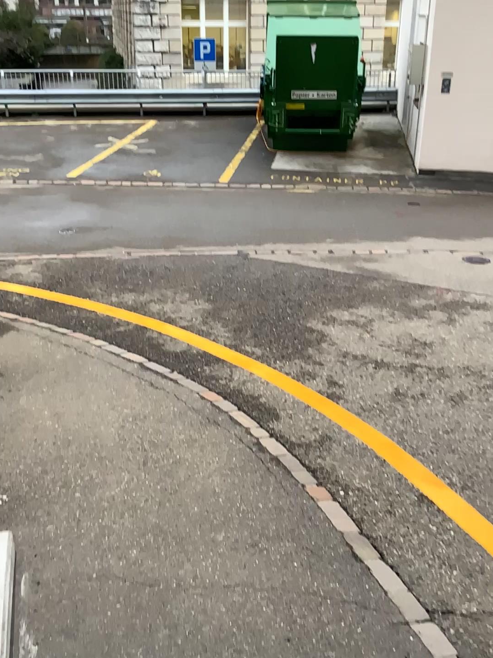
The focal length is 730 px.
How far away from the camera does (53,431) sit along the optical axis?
4298 millimetres

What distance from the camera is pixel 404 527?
352 cm

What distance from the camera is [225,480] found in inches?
153

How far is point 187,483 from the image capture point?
3.84 meters

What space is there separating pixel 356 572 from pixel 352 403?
1647mm

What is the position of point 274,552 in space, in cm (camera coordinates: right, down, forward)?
(13, 102, 332)

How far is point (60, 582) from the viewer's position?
3.10 m

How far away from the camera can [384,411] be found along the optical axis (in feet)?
15.3

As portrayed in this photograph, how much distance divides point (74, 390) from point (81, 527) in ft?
4.89

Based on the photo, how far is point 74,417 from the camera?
446cm

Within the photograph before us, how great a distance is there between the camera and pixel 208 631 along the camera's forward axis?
2.87m

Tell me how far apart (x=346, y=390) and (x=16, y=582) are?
254cm

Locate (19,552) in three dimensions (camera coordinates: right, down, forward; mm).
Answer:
(-1005, 988, 3239)

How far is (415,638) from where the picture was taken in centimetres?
283

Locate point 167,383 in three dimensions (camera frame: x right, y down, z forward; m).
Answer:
(-0.53, 0.37, 4.93)
